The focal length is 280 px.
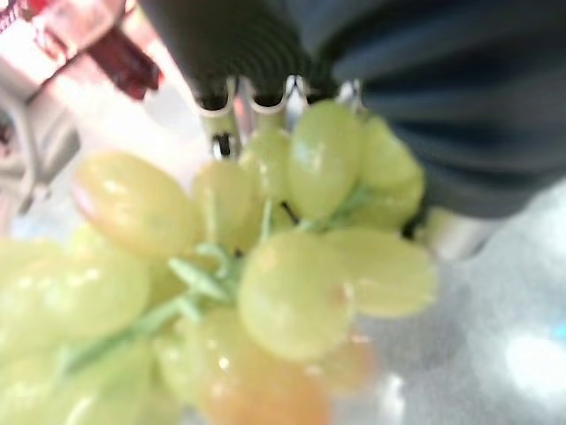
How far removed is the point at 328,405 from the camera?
0.234 ft

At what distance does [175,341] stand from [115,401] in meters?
0.017

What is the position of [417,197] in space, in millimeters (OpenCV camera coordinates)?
(36, -9, 77)

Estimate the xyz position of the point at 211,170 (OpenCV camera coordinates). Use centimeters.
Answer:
(-2.5, -1.9, 8.8)

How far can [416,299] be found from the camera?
8.1cm

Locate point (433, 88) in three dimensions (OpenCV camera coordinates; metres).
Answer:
(0.026, -0.026, 0.051)

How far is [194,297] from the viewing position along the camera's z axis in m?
0.074

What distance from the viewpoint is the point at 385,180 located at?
8.0 centimetres

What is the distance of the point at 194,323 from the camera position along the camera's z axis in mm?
70

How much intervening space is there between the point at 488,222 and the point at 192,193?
8.2 cm

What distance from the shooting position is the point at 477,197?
6.3 centimetres

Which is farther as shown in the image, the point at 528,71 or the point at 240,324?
the point at 240,324

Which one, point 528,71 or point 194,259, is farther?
point 194,259

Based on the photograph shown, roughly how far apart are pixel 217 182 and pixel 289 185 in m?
0.023

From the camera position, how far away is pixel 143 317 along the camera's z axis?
0.240 feet

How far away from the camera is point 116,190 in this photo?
0.070 meters

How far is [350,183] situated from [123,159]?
6.4 cm

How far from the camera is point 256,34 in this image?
0.073m

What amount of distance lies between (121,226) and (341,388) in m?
0.070

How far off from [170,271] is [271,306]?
0.034 m
